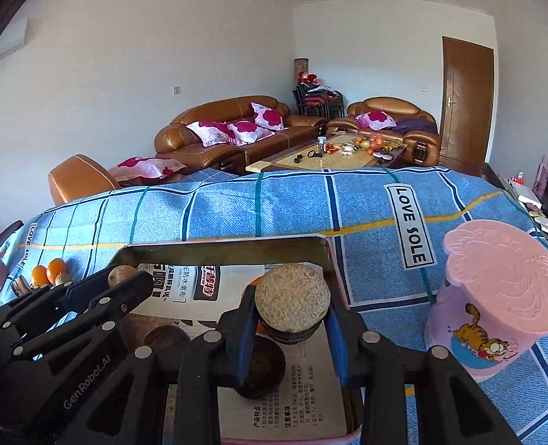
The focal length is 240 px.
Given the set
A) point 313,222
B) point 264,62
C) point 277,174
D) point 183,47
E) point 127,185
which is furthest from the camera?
point 264,62

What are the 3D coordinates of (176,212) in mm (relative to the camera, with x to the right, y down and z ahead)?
(-109, -11, 245)

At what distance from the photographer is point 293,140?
257.0 cm

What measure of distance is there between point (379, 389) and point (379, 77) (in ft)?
13.64

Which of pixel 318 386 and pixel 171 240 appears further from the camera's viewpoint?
pixel 171 240

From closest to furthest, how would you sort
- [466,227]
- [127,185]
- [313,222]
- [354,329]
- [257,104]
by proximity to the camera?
[354,329] → [466,227] → [313,222] → [127,185] → [257,104]

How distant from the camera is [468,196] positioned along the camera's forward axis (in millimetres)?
204

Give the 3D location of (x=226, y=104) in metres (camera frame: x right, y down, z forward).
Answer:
(-0.592, -1.435, 2.558)

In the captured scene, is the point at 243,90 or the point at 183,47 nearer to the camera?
the point at 183,47

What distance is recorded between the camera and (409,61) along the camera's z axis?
2570 mm

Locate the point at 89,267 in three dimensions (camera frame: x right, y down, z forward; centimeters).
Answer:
(-24.6, 5.6, 23.5)

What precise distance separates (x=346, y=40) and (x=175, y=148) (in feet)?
10.84

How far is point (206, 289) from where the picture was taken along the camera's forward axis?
0.20 m

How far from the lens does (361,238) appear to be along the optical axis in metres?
0.21

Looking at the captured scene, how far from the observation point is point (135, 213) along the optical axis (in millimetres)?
256

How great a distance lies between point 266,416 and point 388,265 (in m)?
0.16

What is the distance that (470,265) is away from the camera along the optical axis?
0.305 feet

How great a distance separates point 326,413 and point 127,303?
0.438 ft

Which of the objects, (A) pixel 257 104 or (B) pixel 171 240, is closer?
(B) pixel 171 240

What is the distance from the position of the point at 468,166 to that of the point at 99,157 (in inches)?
191.17

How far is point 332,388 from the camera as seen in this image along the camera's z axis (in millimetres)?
118

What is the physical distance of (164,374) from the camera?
0.06 meters

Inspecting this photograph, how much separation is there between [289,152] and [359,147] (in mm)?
533
